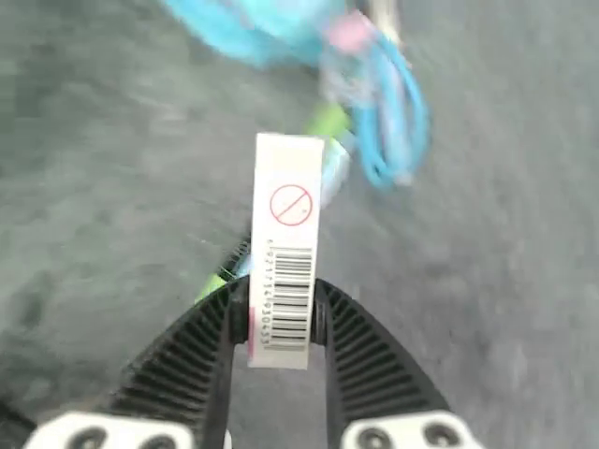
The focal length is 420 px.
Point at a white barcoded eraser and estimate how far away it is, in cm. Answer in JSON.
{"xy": [282, 253], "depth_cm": 11.6}
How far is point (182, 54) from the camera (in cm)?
22.9
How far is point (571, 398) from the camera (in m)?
0.282
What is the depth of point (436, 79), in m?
0.261
